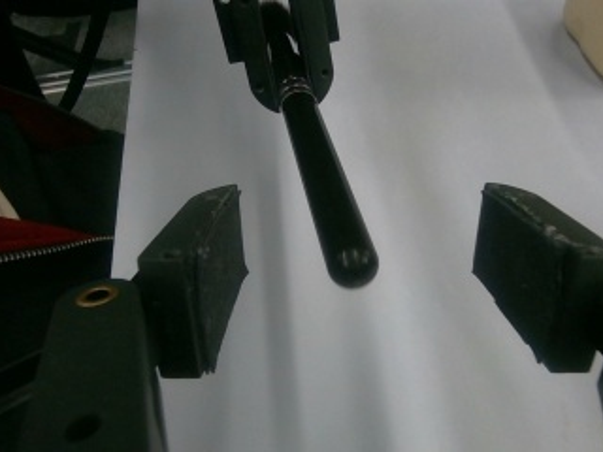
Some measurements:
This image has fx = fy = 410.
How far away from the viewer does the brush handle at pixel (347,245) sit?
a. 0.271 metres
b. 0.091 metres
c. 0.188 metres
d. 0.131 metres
b
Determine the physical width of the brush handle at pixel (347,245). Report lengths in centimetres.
1.1 centimetres.
